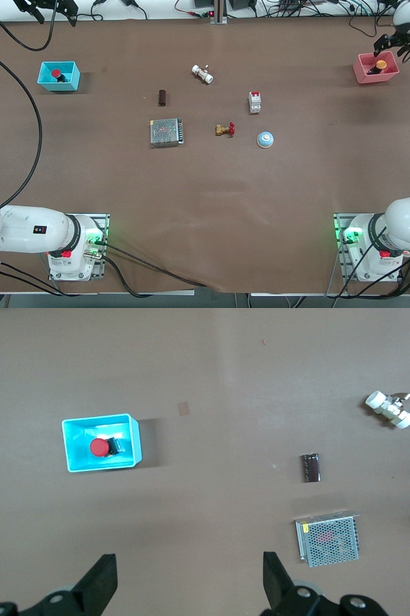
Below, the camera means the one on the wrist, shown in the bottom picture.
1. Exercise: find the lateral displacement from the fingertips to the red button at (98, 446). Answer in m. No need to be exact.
Just about 0.21 m left.
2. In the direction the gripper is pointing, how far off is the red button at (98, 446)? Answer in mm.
Looks like 343 mm.
